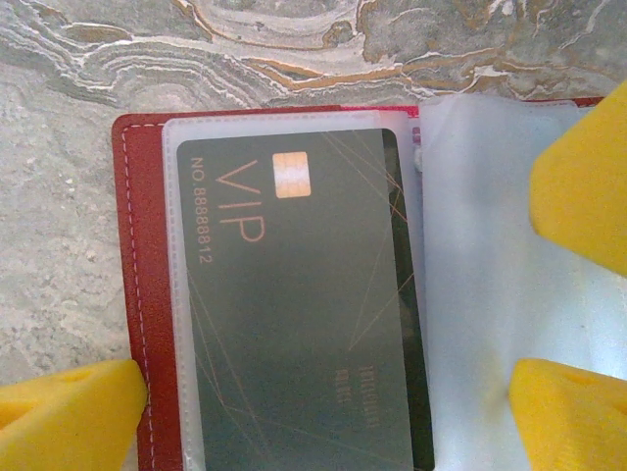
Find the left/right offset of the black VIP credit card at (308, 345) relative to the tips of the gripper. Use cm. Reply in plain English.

Maybe 0.4 cm to the left.

